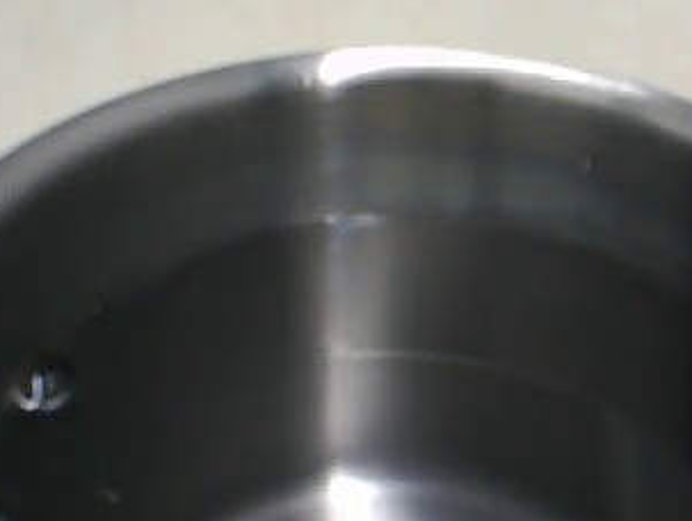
1. does the camera sit more than 700 mm from the surface at (x=560, y=53)
Reply YES or NO.
NO
2. What is the depth value of the surface at (x=590, y=7)? Measure in mm. Roughly is fine. Reply in plain English.
The z-distance from the camera to the surface at (x=590, y=7) is 314 mm.
3. Check whether the distance from the camera to the surface at (x=266, y=35) exceeds 700 mm. Reply YES or NO.
NO
